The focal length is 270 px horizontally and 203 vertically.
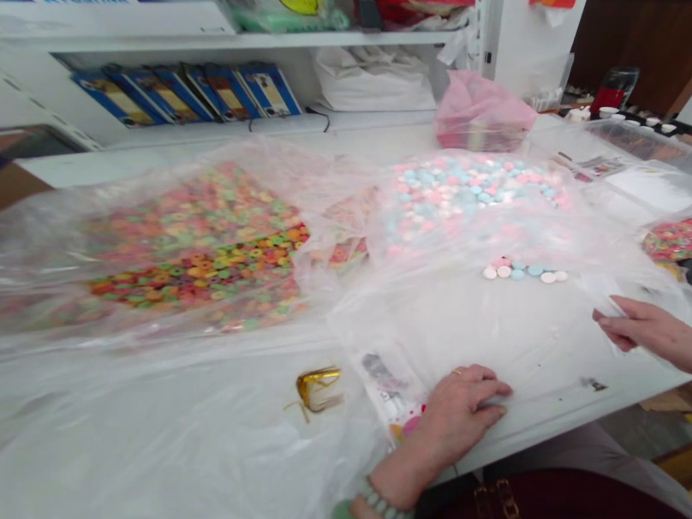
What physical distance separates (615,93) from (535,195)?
45.32 inches

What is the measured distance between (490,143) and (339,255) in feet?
1.956

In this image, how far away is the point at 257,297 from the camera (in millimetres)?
525

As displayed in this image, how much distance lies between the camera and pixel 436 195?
0.506 metres

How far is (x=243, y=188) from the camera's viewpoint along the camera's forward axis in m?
0.584

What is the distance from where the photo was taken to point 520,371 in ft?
1.083

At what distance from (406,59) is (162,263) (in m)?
1.043

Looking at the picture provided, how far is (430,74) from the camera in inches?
36.98

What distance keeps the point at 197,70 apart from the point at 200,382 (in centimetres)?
115.5

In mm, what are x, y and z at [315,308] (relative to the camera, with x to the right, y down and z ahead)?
(-36, 95, 471)

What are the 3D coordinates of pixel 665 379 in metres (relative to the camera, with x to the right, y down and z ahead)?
(0.406, 0.224, 0.250)

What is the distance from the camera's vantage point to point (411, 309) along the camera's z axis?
1.444ft

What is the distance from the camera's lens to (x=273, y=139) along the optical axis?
1.652 ft

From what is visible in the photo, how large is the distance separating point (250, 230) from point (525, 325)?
19.56 inches

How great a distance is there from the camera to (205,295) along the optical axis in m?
0.546

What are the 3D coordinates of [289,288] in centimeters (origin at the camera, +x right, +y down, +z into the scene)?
(-7.8, 6.0, 53.4)

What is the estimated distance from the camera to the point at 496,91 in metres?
0.680
